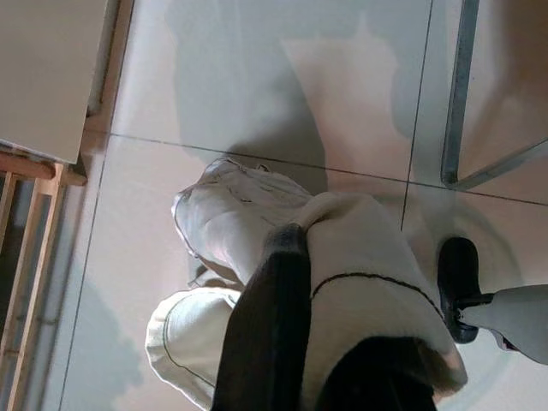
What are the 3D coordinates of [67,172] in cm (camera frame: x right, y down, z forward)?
(-34.1, -5.6, 56.6)

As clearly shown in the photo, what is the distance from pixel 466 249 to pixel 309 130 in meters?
0.355

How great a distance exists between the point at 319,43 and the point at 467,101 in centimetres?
29.9

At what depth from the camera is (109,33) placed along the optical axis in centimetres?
60.1

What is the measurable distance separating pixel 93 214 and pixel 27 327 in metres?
0.218

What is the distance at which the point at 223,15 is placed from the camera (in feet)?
2.117

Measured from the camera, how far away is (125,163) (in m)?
0.640

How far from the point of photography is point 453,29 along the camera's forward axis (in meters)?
0.621

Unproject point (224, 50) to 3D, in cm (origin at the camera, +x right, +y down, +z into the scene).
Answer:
(-9.5, -29.0, 64.4)

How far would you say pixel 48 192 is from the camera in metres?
0.549

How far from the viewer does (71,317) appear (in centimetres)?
65.5

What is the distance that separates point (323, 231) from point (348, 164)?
22.55 inches

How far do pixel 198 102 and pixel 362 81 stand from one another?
1.003ft

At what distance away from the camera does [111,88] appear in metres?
0.645

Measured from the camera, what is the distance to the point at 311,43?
2.086ft

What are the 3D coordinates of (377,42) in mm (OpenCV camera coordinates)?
(184, -299, 628)

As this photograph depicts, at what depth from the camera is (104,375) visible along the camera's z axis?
64.7 centimetres

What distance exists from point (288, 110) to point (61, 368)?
0.645 metres
